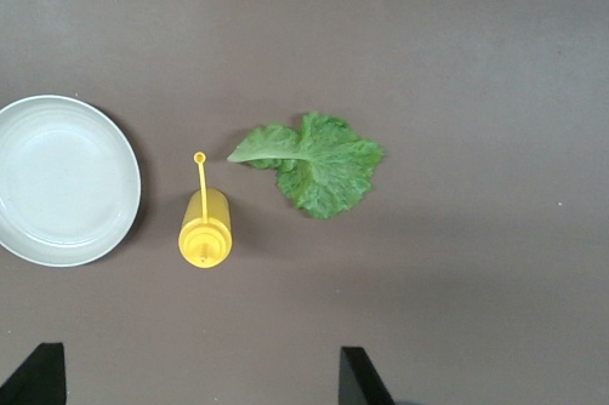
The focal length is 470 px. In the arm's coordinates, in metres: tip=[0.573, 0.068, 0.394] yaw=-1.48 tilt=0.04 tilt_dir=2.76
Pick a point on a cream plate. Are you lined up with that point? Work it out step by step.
Cream plate: at (52, 169)
Where the gripper would land: (231, 185)
Gap right in the picture: about -0.208 m
Gap up in the picture: about 0.023 m
Picture right, in the arm's axes = (cos(yaw), sin(yaw)) = (cos(-1.48), sin(-1.48)) = (0.091, -0.996)
Picture up, in the arm's axes = (-sin(yaw), cos(yaw)) = (0.996, 0.091)
Move = gap right * picture right + gap up * picture up = -0.208 * (0.091, -0.996) + 0.023 * (0.996, 0.091) = (0.004, 0.209) m
New position = tip + move = (0.573, 0.068) + (0.004, 0.209) = (0.577, 0.277) m
Distance to move = sqrt(0.004^2 + 0.209^2) = 0.209 m
Lined up (within 0.02 m)? 0.209 >= 0.02, so no
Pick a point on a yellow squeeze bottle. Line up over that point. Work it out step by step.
Yellow squeeze bottle: at (205, 232)
Where the gripper would land: (231, 185)
Gap right in the picture: about -0.020 m
Gap up in the picture: about -0.018 m
Picture right, in the arm's axes = (cos(yaw), sin(yaw)) = (cos(-1.48), sin(-1.48)) = (0.091, -0.996)
Picture up, in the arm's axes = (-sin(yaw), cos(yaw)) = (0.996, 0.091)
Move = gap right * picture right + gap up * picture up = -0.020 * (0.091, -0.996) + (-0.018) * (0.996, 0.091) = (-0.020, 0.018) m
New position = tip + move = (0.573, 0.068) + (-0.020, 0.018) = (0.553, 0.086) m
Distance to move = sqrt((-0.020)^2 + 0.018^2) = 0.027 m
Lined up already (within 0.02 m)? 0.027 >= 0.02, so no
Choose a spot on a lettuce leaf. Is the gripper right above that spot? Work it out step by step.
Lettuce leaf: at (324, 163)
Where the gripper would land: (231, 185)
Gap right in the picture: about 0.106 m
Gap up in the picture: about 0.027 m
Picture right, in the arm's axes = (cos(yaw), sin(yaw)) = (cos(-1.48), sin(-1.48)) = (0.091, -0.996)
Picture up, in the arm's axes = (-sin(yaw), cos(yaw)) = (0.996, 0.091)
Move = gap right * picture right + gap up * picture up = 0.106 * (0.091, -0.996) + 0.027 * (0.996, 0.091) = (0.037, -0.103) m
New position = tip + move = (0.573, 0.068) + (0.037, -0.103) = (0.610, -0.035) m
Distance to move = sqrt(0.037^2 + (-0.103)^2) = 0.109 m
Lined up (within 0.02 m)? 0.109 >= 0.02, so no
